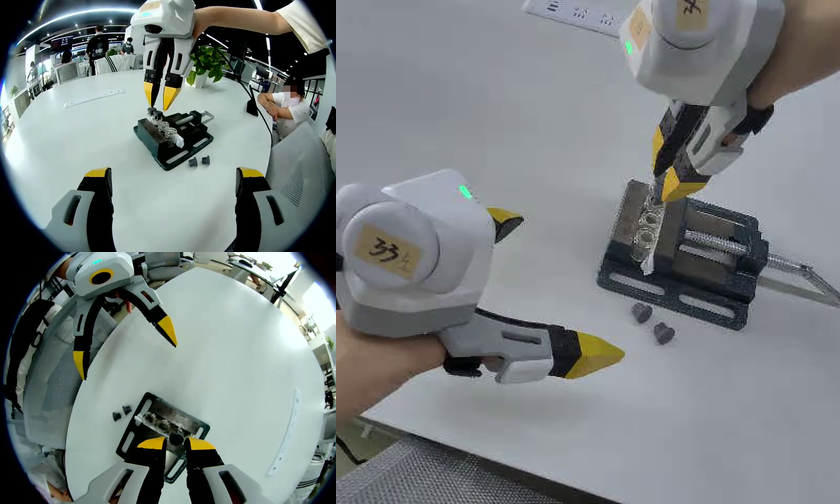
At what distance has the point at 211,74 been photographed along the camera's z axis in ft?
2.080

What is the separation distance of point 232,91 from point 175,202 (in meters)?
0.947

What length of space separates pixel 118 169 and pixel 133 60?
1.131 meters

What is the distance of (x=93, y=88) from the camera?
50.1cm

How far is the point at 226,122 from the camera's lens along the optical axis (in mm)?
360

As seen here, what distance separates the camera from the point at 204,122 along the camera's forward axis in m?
0.334

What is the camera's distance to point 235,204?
130 mm

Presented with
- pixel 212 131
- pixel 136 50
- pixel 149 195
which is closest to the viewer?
pixel 149 195

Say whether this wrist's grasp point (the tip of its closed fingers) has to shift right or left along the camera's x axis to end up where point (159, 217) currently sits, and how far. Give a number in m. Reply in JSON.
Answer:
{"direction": "left", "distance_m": 0.021}

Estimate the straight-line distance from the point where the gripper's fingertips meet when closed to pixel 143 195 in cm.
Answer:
7.6

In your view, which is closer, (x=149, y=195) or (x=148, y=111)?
(x=149, y=195)

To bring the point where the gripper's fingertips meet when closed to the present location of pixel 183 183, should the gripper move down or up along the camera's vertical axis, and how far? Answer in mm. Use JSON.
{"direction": "down", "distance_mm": 46}

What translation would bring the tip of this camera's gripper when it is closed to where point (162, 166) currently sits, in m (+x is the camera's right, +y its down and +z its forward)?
(-0.020, 0.021, 0.074)

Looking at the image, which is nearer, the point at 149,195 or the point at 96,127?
the point at 149,195

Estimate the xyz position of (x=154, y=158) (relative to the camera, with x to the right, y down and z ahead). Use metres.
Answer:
(-0.034, 0.070, 0.206)

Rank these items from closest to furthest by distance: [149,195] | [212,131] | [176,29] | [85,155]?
[176,29] → [149,195] → [85,155] → [212,131]

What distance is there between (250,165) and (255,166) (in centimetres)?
1.7

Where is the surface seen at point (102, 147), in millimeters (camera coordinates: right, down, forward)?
(-150, 55, 203)

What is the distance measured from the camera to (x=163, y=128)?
20.7 centimetres

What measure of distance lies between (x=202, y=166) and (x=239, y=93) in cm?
85.5

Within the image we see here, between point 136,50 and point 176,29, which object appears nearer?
point 176,29

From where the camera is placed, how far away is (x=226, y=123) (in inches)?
13.96

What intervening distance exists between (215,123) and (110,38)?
21.180 ft

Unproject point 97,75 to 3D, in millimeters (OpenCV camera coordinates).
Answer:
(-687, -432, 798)

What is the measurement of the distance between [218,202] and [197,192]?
0.137 ft

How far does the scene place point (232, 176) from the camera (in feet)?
0.598

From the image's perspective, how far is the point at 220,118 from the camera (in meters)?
0.374
